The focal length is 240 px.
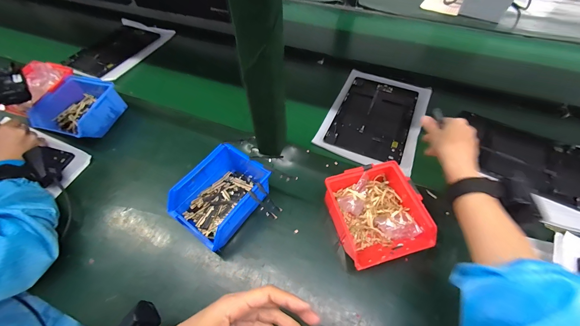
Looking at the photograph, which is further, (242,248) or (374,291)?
(242,248)

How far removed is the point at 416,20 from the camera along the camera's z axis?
880 millimetres

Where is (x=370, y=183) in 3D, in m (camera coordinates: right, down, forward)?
(0.132, 0.034, 0.403)

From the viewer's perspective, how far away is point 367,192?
399mm

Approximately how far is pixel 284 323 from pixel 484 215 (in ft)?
0.84

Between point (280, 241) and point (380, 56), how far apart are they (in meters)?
0.92

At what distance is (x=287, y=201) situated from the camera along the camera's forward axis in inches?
17.17

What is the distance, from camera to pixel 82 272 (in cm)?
37.9

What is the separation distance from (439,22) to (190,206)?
3.246ft

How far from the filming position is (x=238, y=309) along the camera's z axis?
0.24 m

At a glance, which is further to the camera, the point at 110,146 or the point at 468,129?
the point at 110,146

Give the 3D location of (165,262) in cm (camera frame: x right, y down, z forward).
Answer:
(-19.3, 15.4, 37.8)

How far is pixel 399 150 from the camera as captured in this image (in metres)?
0.48

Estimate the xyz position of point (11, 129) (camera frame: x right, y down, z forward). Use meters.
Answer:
(-0.488, -0.058, 0.429)

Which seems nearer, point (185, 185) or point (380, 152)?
point (185, 185)

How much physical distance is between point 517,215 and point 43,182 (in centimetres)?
73.7

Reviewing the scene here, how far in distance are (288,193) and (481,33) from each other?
913 mm

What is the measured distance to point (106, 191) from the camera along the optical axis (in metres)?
0.46

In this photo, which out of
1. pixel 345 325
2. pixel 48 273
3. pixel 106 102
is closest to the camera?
pixel 345 325

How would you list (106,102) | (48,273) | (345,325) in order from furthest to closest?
(106,102)
(48,273)
(345,325)

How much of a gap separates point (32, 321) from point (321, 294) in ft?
1.90

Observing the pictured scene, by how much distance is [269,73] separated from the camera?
33.7 centimetres

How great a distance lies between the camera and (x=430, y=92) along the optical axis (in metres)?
0.58
